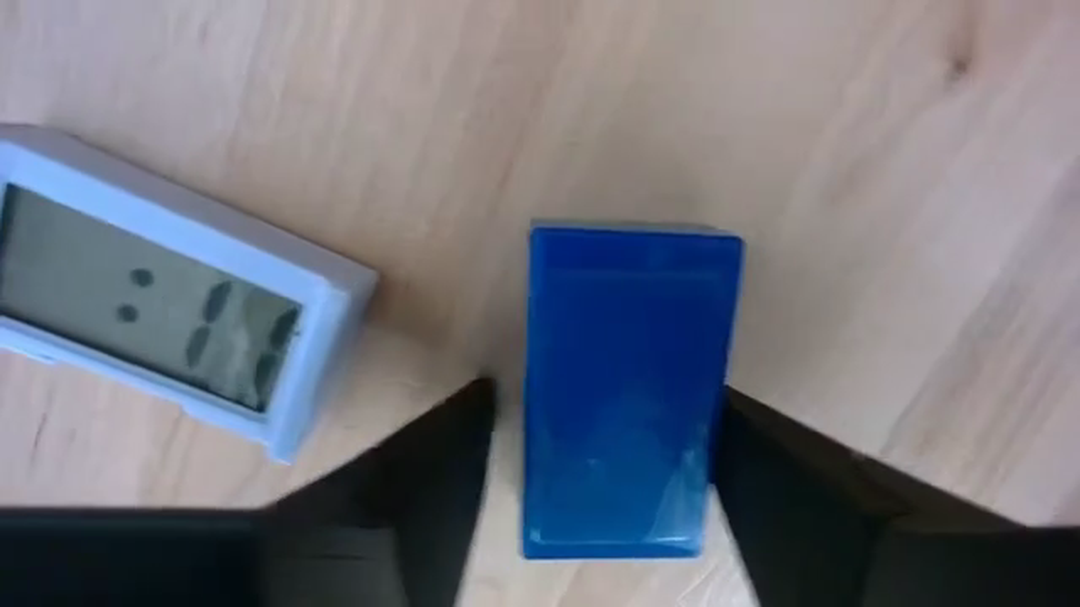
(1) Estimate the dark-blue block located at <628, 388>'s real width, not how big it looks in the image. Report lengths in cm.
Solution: 2.9 centimetres.
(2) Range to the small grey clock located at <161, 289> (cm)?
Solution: 8.5 centimetres.
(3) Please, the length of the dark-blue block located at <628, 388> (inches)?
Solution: 2.1 inches.
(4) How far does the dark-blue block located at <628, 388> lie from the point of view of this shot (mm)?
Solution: 81 millimetres.
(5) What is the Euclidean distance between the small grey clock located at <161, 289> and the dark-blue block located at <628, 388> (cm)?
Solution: 7.5 centimetres.
